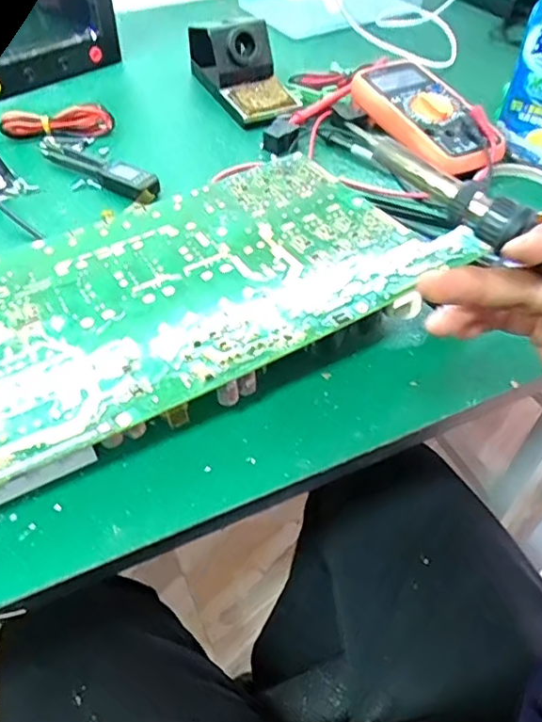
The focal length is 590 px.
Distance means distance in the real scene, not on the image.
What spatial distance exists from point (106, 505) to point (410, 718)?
308 millimetres

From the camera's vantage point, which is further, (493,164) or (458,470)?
(458,470)

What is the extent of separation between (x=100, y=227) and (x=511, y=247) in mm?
317

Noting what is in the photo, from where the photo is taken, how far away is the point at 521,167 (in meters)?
0.56

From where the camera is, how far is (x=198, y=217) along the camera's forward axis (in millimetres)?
443

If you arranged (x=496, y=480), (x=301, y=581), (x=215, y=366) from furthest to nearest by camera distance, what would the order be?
(x=496, y=480)
(x=301, y=581)
(x=215, y=366)

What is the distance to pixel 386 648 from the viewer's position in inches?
19.74

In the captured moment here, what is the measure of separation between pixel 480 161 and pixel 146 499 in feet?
1.39

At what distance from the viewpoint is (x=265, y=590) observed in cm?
107.3

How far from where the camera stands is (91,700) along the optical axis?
463 millimetres

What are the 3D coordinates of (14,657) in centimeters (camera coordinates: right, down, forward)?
(-22.0, 25.4, 50.0)

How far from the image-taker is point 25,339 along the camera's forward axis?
36.2 cm

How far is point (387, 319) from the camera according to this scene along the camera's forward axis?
0.40 metres

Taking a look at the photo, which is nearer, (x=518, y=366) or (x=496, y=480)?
(x=518, y=366)

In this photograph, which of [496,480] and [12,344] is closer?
[12,344]

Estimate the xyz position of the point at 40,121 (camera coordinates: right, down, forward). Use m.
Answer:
(-0.237, -0.247, 0.601)

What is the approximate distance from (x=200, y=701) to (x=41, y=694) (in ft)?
0.43

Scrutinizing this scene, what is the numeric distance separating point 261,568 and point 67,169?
0.78 meters

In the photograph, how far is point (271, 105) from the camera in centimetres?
62.9

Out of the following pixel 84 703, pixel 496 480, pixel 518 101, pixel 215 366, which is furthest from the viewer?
pixel 496 480

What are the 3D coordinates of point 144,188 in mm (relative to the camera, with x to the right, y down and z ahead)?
(-113, -154, 521)

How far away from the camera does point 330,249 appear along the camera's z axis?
0.40 metres

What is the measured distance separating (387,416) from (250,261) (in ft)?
0.46
